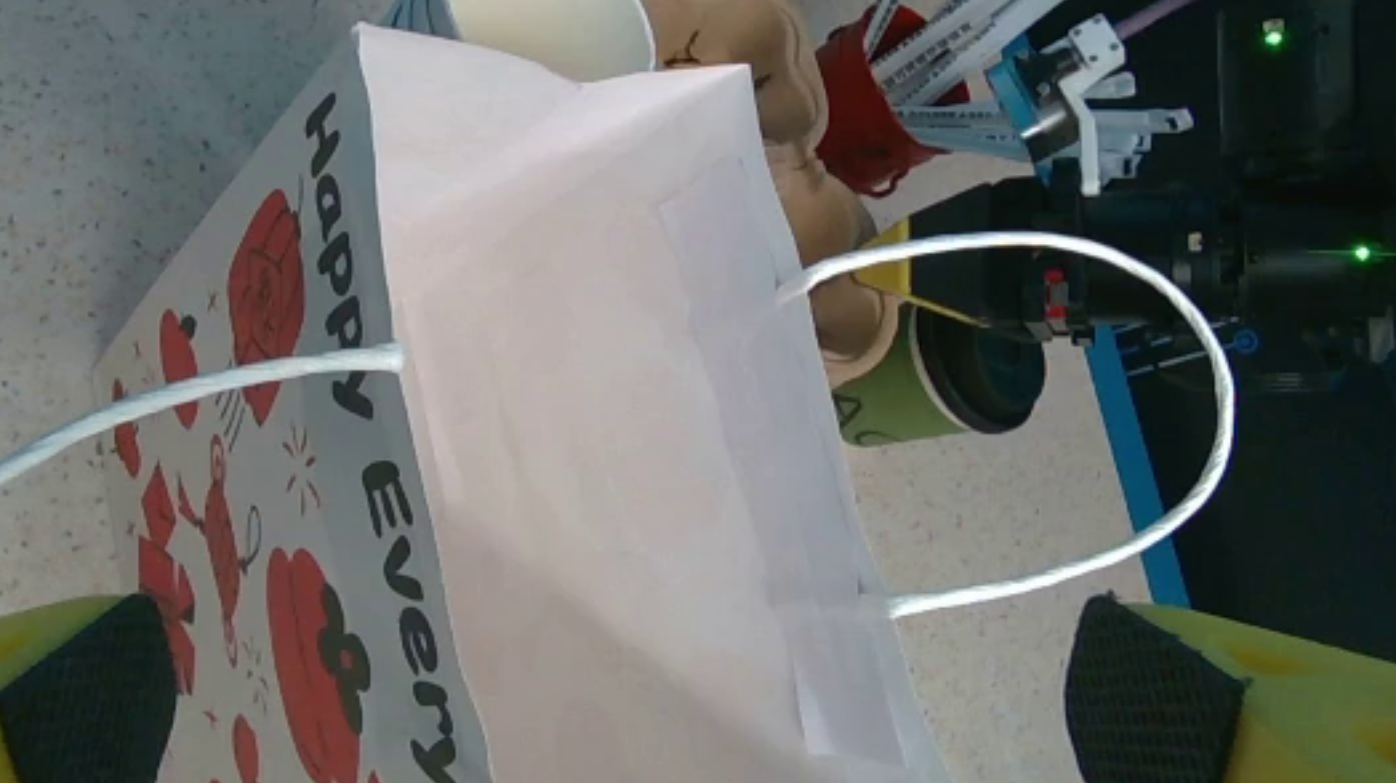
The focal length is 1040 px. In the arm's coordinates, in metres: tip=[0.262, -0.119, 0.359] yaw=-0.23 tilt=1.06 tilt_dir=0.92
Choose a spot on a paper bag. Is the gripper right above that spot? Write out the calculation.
Paper bag: at (608, 459)
Going straight down, the gripper lands at: (28, 733)
Offset right in the picture ≈ 0.086 m
Offset up in the picture ≈ 0.060 m
Picture right, in the arm's axes = (cos(yaw), sin(yaw)) = (cos(-0.23), sin(-0.23)) = (0.974, -0.228)
Picture up, in the arm's axes = (-sin(yaw), cos(yaw)) = (0.228, 0.974)
Move = offset right · picture right + offset up · picture up = 0.086 · (0.974, -0.228) + 0.060 · (0.228, 0.974) = (0.097, 0.039) m
Target = tip + move = (0.262, -0.119) + (0.097, 0.039) = (0.359, -0.080) m
Distance to move = √(0.097² + 0.039²) = 0.105 m
Lined up (within 0.02 m)? 0.105 ≥ 0.02, so no
